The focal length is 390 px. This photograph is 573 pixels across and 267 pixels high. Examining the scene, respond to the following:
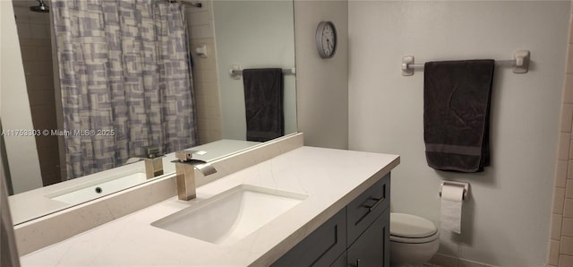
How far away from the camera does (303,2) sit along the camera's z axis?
214 centimetres

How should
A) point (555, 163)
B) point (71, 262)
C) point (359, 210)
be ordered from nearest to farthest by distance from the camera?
point (71, 262) < point (359, 210) < point (555, 163)

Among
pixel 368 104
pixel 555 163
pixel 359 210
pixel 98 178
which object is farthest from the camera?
pixel 368 104

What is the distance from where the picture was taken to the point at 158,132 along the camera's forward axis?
1.51 m

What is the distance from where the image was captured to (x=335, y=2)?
2445 millimetres

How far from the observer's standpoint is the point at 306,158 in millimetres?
1897

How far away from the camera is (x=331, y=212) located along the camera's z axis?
4.08 feet

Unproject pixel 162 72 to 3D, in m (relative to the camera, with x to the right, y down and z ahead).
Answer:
(-0.49, -0.24, 1.54)

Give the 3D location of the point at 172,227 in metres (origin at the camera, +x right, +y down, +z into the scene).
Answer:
(-0.35, 0.29, 1.19)

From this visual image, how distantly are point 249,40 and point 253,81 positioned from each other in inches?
8.0

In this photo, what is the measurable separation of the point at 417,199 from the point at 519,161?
2.13ft

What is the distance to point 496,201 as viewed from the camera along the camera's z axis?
236cm

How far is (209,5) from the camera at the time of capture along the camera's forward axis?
5.66ft

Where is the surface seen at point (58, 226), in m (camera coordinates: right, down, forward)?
(-0.60, 0.24, 1.02)

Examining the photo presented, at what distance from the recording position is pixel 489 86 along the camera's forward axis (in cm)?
219

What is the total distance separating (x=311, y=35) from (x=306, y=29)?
0.17ft

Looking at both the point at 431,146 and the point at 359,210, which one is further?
the point at 431,146

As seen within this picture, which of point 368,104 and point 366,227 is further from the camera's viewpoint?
point 368,104

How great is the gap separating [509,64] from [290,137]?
1293 mm

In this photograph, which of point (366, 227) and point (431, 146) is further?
point (431, 146)

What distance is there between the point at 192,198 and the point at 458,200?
1.72m

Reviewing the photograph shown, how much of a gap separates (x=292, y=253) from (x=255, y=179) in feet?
1.72

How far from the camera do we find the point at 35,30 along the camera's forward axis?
1.10 m
